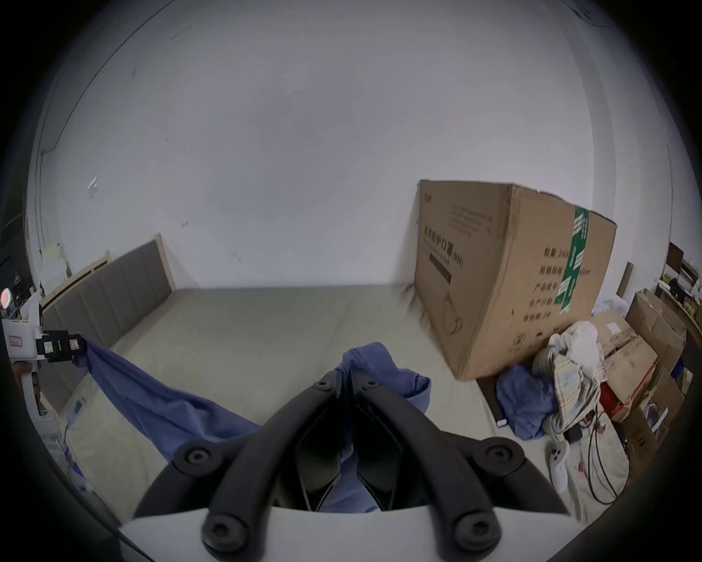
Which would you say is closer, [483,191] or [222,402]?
[483,191]

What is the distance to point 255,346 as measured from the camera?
0.634 meters

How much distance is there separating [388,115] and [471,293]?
2.569 ft

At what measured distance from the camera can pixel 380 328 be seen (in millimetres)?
711

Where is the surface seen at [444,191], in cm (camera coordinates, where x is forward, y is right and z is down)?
(57.5, 29.4, -28.5)

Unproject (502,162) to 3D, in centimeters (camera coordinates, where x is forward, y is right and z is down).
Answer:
(73.3, 74.4, -58.5)

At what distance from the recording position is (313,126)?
722 mm

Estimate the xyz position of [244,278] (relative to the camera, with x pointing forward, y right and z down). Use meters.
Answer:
(1.048, -0.585, -0.019)

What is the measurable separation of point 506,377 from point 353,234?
813mm

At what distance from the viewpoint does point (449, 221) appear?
0.561m

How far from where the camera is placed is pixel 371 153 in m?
0.777

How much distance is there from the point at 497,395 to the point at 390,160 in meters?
0.929

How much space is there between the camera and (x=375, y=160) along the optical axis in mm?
789

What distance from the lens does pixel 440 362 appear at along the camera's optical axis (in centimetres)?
55.4

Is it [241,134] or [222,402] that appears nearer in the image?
[222,402]

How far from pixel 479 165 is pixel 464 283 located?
0.684m

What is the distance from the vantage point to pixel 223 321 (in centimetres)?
75.8

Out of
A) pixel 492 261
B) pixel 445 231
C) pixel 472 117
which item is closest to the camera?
pixel 492 261

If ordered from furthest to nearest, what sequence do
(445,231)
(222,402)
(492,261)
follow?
(445,231) → (222,402) → (492,261)

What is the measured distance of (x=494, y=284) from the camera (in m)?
0.356

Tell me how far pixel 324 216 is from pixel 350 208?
0.124m

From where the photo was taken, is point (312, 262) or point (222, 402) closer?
point (222, 402)

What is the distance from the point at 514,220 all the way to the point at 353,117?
76.9 cm
